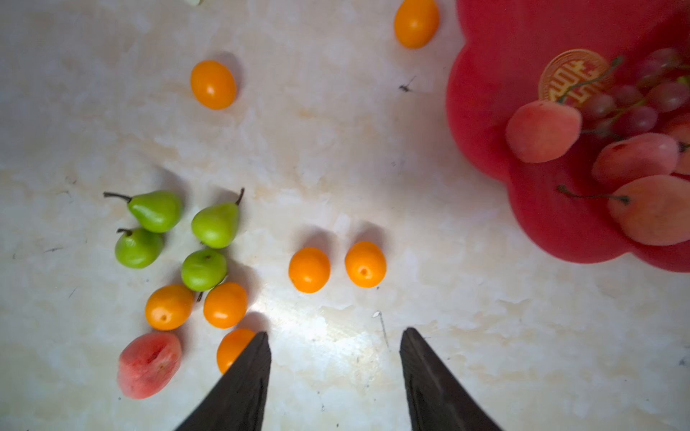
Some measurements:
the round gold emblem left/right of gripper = right
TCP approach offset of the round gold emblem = 16 centimeters
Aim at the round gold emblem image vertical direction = up
